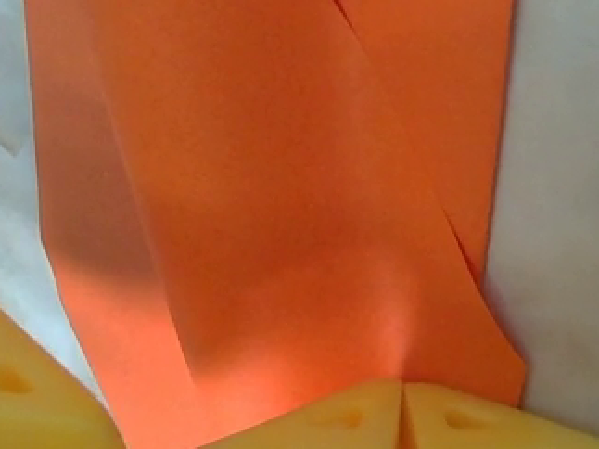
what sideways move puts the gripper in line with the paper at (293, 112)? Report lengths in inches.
0.5 in to the left

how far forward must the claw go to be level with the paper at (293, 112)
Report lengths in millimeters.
11 mm

